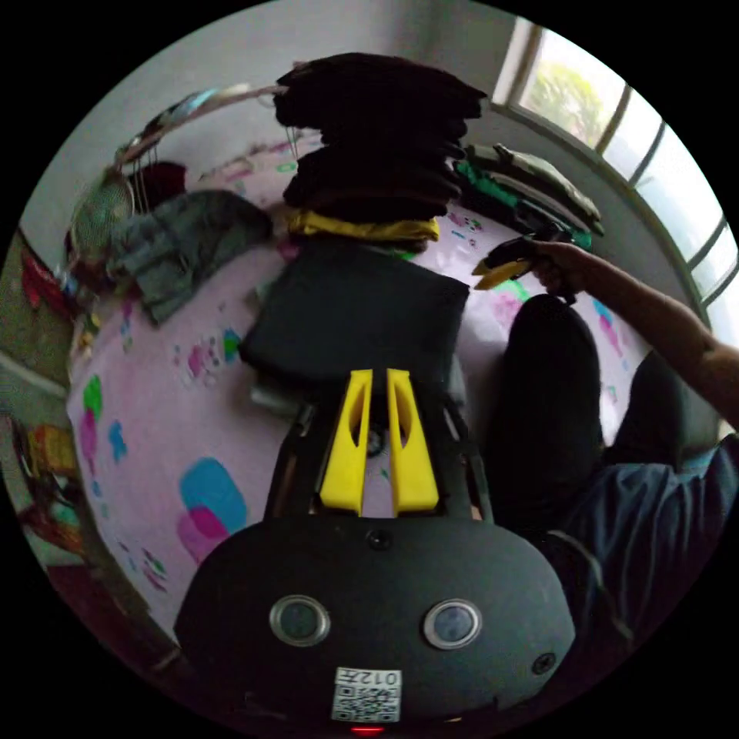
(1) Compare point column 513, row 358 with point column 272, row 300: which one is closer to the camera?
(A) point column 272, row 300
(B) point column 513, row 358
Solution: A
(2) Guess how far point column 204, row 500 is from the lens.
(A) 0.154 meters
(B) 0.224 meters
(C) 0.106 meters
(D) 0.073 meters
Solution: B
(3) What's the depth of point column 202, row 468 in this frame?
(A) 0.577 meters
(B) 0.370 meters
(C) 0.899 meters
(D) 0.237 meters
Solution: D
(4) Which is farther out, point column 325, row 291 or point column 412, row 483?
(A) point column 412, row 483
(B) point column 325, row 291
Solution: B
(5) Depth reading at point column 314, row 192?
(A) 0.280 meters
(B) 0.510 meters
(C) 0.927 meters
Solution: A
